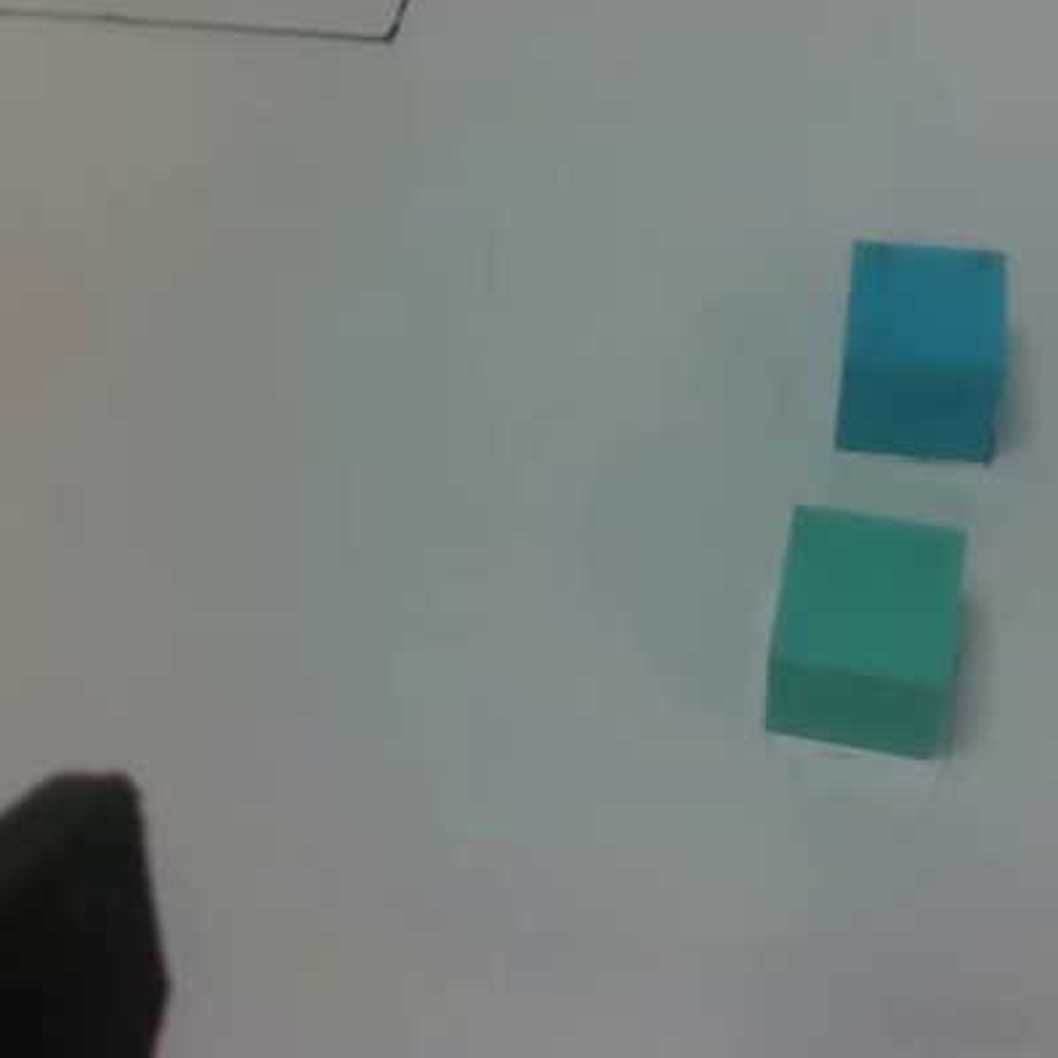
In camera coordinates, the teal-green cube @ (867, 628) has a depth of 35.9 centimeters.
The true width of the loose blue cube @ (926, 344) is 3.9 centimeters.
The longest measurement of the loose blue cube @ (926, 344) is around 5.6 centimeters.
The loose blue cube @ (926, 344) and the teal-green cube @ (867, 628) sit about 8.3 centimeters from each other.
